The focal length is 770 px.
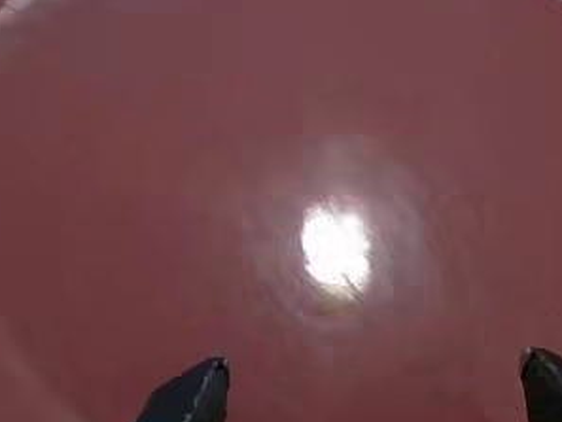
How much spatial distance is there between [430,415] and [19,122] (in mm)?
88

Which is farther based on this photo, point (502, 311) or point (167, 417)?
point (502, 311)

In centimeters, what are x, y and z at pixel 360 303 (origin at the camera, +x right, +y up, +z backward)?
(1.3, -1.6, -12.5)

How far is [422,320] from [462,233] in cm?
2.0

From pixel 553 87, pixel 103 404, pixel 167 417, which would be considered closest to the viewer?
pixel 167 417

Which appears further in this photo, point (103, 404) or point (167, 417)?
point (103, 404)

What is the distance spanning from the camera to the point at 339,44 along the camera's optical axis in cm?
15.9

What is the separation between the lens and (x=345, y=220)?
133mm

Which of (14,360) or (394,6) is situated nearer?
(14,360)

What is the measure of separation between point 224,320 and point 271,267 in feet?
0.039

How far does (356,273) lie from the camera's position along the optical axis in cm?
12.8

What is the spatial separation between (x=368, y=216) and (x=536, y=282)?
0.106 feet

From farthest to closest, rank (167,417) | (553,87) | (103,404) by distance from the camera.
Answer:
(553,87)
(103,404)
(167,417)

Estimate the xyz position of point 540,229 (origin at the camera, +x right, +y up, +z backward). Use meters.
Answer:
(0.048, -0.004, -0.141)

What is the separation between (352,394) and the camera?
0.118m

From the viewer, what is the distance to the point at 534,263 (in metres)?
0.136

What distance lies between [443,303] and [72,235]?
0.063 metres

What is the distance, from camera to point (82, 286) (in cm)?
12.5

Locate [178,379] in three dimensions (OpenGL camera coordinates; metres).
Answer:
(-0.013, -0.021, -0.093)

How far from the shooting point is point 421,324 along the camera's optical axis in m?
0.125

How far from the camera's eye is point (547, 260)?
0.137 metres

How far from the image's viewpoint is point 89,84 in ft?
0.479

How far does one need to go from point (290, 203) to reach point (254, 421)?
0.127ft
